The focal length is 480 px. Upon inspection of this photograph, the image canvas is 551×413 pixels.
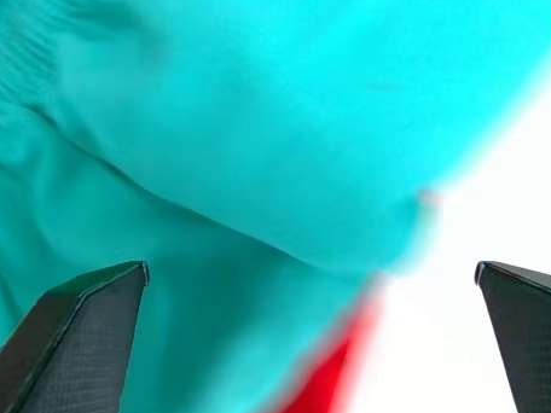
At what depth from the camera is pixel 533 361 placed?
82 millimetres

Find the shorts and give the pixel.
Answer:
(266, 120)

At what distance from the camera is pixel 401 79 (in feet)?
0.317

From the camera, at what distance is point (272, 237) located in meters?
0.104

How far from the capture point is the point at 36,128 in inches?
4.35

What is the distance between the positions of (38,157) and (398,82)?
3.21 inches

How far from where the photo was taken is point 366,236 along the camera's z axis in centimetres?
9.8

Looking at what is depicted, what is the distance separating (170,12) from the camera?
0.094 m

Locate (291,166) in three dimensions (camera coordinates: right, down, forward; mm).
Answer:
(3, -8, 94)

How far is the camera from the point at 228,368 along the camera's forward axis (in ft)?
0.340

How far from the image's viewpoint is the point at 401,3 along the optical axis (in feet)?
0.319

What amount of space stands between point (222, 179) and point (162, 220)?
0.019 meters

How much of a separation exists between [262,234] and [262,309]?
1.6cm

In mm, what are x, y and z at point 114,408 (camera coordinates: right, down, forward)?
(-29, 36, 83)

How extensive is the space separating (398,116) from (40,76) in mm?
81
